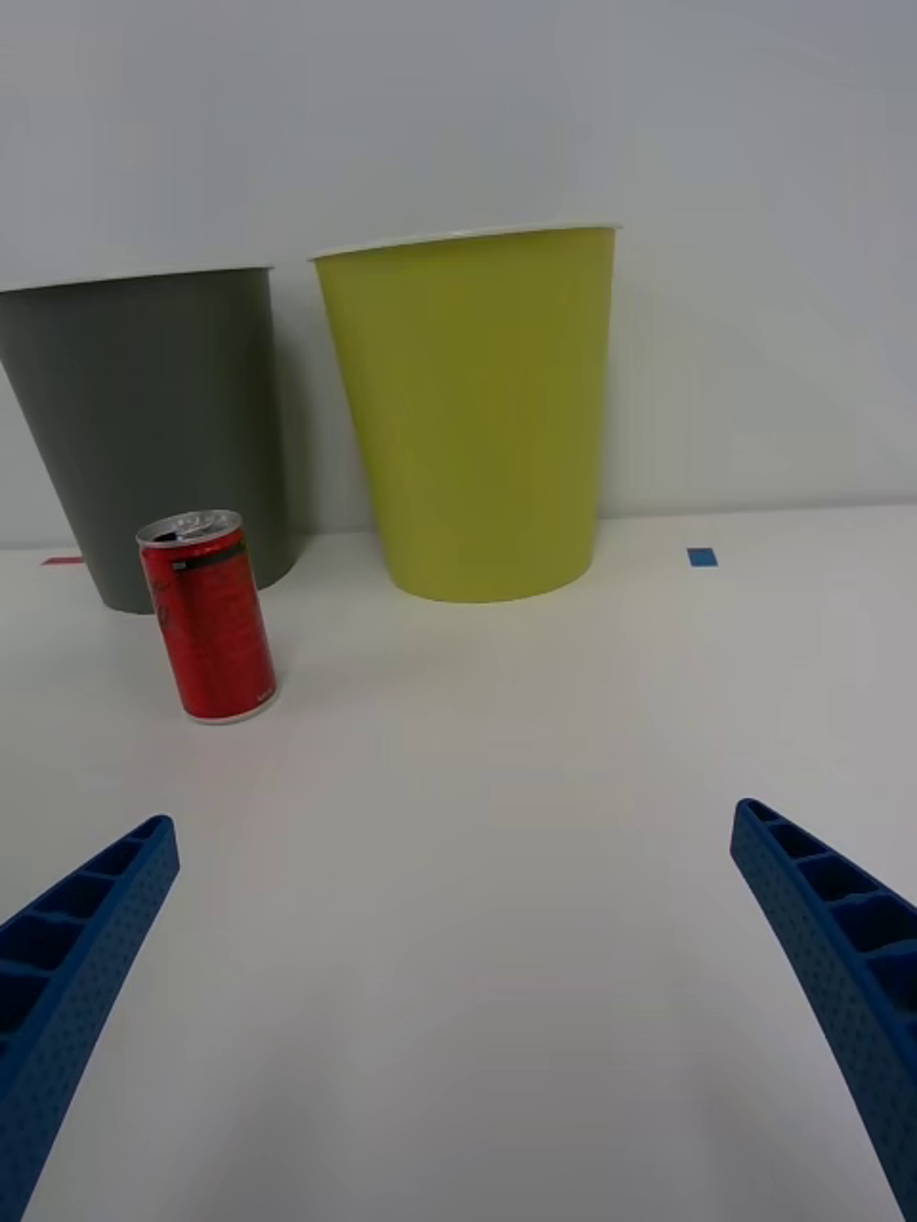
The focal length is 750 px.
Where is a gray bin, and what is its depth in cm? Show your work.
Location: (132, 405)
Edges: (40, 454), (278, 432)
Span in the image = √((278 - 40)² + (454 - 432)²) = 239 px
True span ≈ 16.4 cm
Depth = focal length × true span / span in the image = 750 × 16.4 / 239 = 51.5 cm
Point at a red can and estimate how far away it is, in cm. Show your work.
Location: (201, 583)
Edges: (185, 515), (230, 718)
Span in the image = √((230 - 185)² + (718 - 515)²) = 208 px
True span ≈ 11.0 cm
Depth = focal length × true span / span in the image = 750 × 11.0 / 208 = 39.7 cm
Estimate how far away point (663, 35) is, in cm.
50.3
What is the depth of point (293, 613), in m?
0.53
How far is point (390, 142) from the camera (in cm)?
55.0
